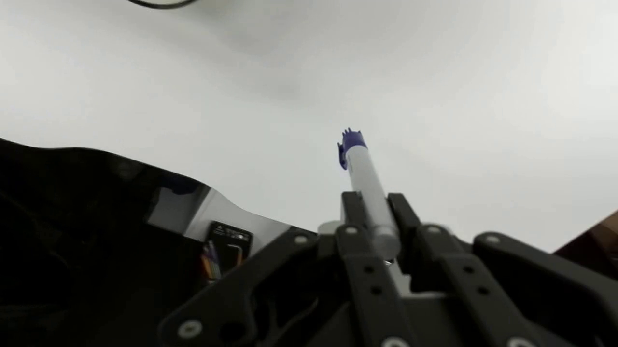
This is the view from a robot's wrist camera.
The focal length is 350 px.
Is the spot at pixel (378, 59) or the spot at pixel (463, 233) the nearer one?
The spot at pixel (378, 59).
